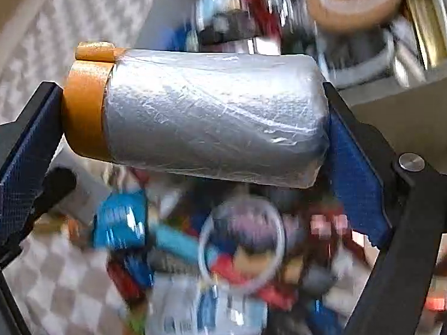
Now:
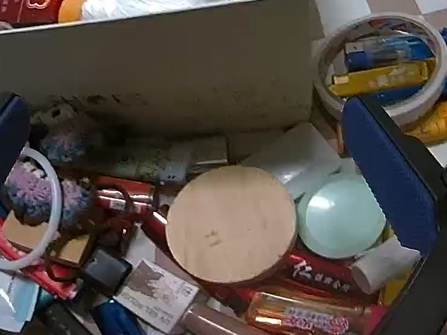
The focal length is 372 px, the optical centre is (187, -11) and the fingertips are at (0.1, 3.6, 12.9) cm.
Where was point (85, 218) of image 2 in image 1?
[301, 246]
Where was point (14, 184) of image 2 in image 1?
[243, 229]
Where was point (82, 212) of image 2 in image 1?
[299, 243]
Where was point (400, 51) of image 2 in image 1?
out of view
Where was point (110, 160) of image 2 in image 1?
[318, 197]
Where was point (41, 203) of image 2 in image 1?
[266, 241]
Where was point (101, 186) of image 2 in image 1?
[311, 219]
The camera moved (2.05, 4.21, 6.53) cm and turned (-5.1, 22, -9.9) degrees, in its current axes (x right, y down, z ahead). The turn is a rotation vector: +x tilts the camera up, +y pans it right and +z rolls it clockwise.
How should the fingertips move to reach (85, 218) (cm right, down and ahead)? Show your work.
Match in image 1: (301, 246)
Lens distortion: too large to triangulate
Estimated depth ~ 16.8 cm
Right of the camera ~ -5.6 cm
Down from the camera ~ 12.4 cm
Offset = (right, down, depth) - fingertips = (-5.6, 12.4, 16.8) - (0.1, 3.6, 12.9) = (-5.7, 8.8, 3.9) cm
Between the fingers? no
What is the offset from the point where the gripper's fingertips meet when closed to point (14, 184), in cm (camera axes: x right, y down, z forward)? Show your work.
Match in image 1: (243, 229)
Lens distortion: too large to triangulate
Estimated depth ~ 18.1 cm
Right of the camera ~ -10.3 cm
Down from the camera ~ 11.6 cm
Offset = (right, down, depth) - fingertips = (-10.3, 11.6, 18.1) - (0.1, 3.6, 12.9) = (-10.4, 8.0, 5.2) cm
Between the fingers? no
